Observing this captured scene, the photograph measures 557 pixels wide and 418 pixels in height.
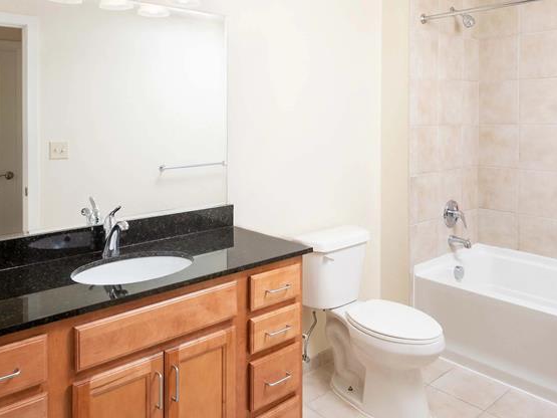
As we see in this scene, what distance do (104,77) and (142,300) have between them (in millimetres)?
908

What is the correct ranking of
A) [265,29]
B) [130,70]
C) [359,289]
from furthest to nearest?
[359,289], [265,29], [130,70]

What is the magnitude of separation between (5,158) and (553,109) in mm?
2965

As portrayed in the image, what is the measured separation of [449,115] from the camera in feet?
10.3

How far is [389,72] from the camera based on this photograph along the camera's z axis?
2.88 meters

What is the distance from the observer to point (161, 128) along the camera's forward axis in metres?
2.04

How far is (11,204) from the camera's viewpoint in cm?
170

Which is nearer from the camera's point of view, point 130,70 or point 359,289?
point 130,70

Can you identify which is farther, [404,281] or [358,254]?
[404,281]

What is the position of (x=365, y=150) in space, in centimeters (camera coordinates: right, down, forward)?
(51, -34, 289)

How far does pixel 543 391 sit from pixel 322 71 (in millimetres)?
1961

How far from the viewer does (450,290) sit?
112 inches

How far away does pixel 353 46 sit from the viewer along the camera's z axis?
8.96 feet

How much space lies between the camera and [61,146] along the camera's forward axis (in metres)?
1.79

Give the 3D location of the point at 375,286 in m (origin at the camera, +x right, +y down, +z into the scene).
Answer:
(0.60, 0.48, 3.03)

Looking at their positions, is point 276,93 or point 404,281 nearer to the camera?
point 276,93

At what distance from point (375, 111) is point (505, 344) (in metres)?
1.47

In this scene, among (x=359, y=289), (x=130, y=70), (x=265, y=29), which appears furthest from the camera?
(x=359, y=289)

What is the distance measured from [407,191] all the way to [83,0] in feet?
6.31

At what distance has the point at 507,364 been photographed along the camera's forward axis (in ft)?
8.53

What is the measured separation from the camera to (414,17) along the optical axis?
9.19 ft

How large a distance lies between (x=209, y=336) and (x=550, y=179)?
250cm

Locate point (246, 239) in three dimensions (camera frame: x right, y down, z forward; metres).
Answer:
(-0.13, 0.12, 2.01)
